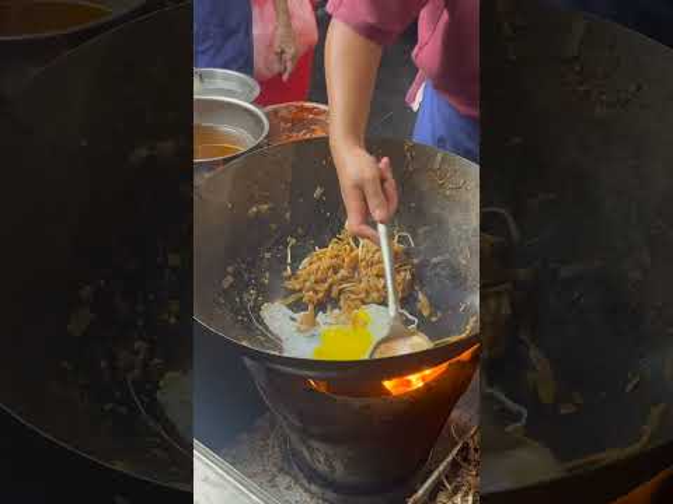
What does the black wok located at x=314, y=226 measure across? around 57.6 cm
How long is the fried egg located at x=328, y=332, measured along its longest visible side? around 23.3 cm
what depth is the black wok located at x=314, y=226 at around 260.8 cm
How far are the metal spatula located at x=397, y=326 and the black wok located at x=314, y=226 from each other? around 26.6 cm
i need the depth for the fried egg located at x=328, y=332 around 256.2 cm
